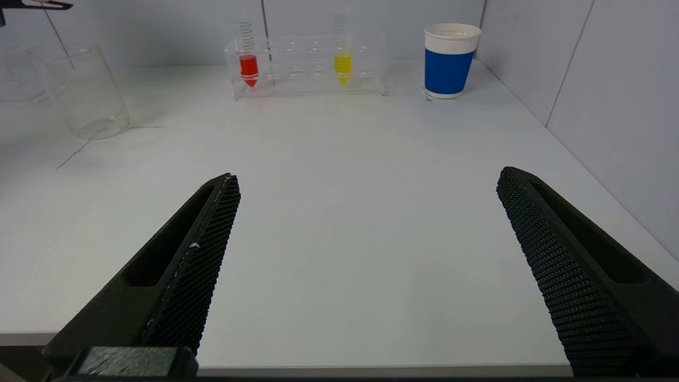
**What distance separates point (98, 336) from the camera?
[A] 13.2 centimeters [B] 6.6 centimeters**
B

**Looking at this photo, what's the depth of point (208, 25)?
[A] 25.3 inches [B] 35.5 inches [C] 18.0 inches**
A

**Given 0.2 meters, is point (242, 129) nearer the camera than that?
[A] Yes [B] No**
B

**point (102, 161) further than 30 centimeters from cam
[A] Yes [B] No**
A

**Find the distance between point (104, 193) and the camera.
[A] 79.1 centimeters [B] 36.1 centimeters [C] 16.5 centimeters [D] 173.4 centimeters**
B

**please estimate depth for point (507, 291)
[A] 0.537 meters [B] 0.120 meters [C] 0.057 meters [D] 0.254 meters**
D

